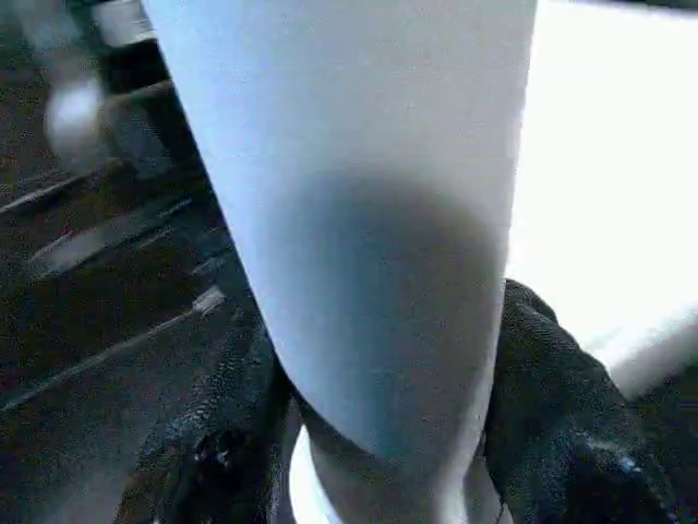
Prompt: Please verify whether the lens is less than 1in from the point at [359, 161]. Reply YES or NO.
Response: NO.

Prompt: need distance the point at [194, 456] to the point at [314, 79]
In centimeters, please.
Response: About 5.2cm.

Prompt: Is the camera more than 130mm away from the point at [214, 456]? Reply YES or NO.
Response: NO.

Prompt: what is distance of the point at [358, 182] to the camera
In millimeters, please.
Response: About 51mm.

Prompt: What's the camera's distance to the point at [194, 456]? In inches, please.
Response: About 2.4in.

